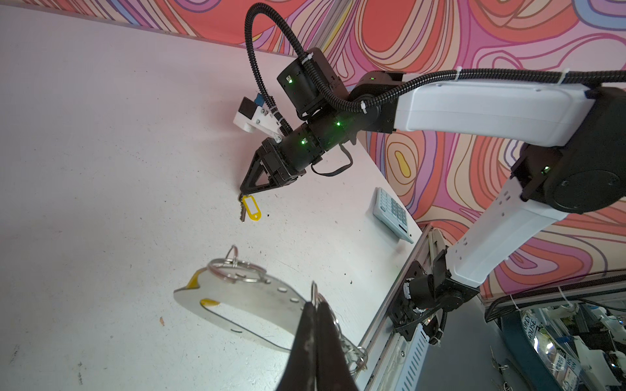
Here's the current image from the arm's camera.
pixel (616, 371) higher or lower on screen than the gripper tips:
Lower.
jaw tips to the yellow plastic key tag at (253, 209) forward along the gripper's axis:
27.9 cm.
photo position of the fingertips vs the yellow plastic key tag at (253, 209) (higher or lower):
Lower.
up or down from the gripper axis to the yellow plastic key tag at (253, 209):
Down.
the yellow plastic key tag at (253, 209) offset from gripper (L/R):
10.7 cm to the left.
